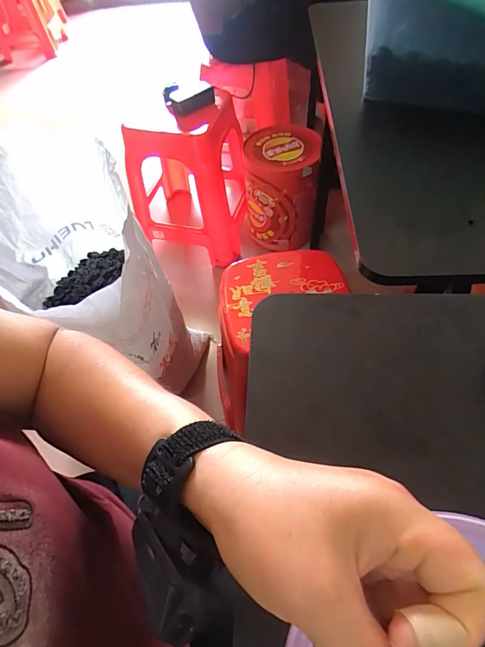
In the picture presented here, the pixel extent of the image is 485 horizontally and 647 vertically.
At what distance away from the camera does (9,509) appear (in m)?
0.195

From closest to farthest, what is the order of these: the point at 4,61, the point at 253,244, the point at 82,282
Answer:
1. the point at 82,282
2. the point at 253,244
3. the point at 4,61

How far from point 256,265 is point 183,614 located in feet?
2.239

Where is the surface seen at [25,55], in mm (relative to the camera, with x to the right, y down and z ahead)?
(-1123, -1384, 1973)

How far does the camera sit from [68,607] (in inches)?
8.00

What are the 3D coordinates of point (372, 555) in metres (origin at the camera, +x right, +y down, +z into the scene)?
(0.052, 0.093, 0.153)

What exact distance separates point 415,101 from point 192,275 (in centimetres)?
91.5

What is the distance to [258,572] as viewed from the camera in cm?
15.2

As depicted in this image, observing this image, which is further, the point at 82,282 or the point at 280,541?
the point at 82,282

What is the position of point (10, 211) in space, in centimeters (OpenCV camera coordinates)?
(-40.8, -19.6, 67.0)

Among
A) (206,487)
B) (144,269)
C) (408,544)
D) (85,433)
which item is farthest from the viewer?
(144,269)

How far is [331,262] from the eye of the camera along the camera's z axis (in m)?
0.811

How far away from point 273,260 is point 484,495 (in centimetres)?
59.8

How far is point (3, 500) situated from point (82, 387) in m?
0.089

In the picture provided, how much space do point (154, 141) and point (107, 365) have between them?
92.4 centimetres

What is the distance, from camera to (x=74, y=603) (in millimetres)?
208

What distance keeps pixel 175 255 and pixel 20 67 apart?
162.4cm

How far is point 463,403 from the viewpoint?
0.319m

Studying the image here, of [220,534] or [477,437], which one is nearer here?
[220,534]

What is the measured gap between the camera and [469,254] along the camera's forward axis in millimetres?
403

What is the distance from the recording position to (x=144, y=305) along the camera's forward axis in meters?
0.602

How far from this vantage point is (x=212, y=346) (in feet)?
3.865

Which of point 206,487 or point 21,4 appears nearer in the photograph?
point 206,487
